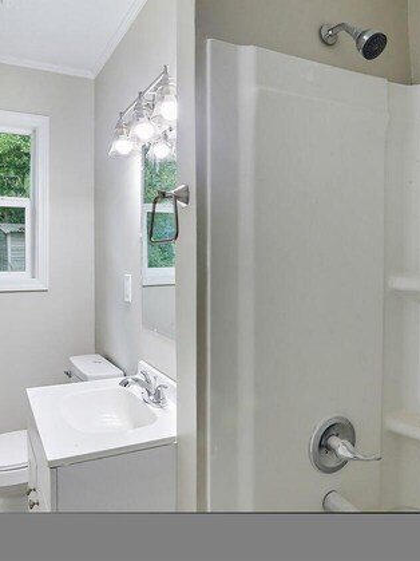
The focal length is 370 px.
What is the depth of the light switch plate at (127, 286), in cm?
155.2
